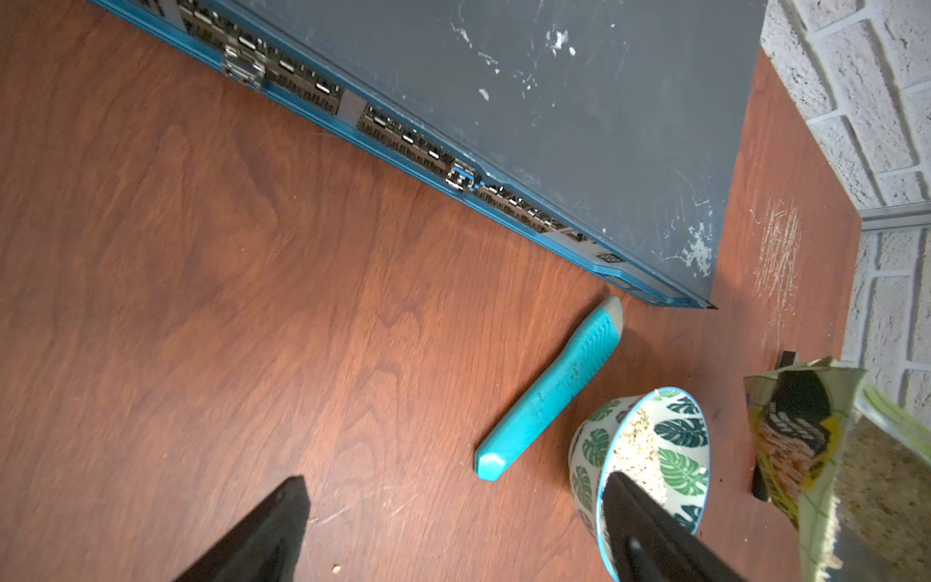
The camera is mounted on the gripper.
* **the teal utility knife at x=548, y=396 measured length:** 15.4 centimeters.
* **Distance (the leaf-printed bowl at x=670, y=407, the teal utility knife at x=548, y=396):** 9.6 centimeters.
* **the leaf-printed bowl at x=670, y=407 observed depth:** 23.7 centimeters.
